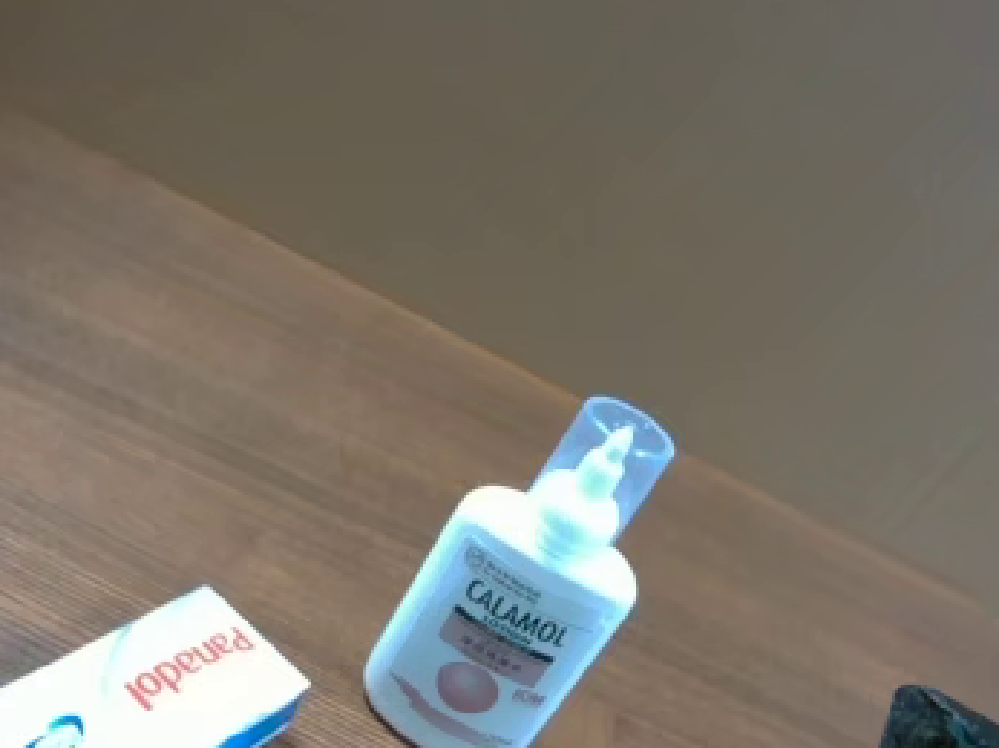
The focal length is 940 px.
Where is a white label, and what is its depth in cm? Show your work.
Position in the image: (499, 640)
Endpoints: (422, 611), (560, 684)
Size in the image = sqrt((560 - 422)^2 + (684 - 611)^2) = 156 px
Physical size: about 5.0 cm
Depth = focal length * physical size / size in the image = 940 * 5.0 / 156 = 30.1 cm
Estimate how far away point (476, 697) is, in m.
0.306
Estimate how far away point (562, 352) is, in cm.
62.4
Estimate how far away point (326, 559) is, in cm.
38.5
